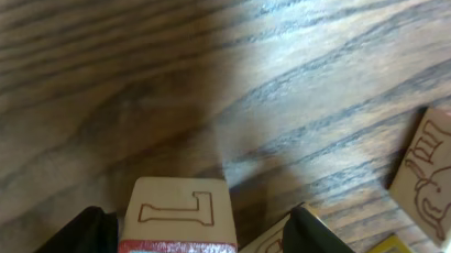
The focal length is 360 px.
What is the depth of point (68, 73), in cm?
10.6
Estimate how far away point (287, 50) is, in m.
0.102
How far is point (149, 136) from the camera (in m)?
0.111
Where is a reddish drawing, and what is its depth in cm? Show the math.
Pixel: (442, 173)
Edge pixels: (419, 214), (449, 133)
Size in pixels = sqrt((449 - 419)^2 + (214 - 133)^2) = 86 px
True size: about 2.3 cm
Distance from the camera = focal length * true size / size in pixels = 360 * 2.3 / 86 = 9.6 cm
